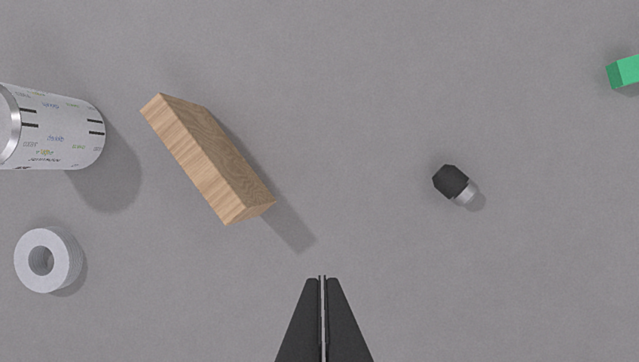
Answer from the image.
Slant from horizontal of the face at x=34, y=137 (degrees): 90
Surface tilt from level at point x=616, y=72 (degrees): 89
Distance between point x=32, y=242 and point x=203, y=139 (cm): 24.3
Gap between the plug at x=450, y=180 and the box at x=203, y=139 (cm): 14.6
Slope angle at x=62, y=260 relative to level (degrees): 0
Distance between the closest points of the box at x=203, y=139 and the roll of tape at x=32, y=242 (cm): 17.9
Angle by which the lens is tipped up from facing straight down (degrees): 11
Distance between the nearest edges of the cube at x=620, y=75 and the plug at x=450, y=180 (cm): 13.7
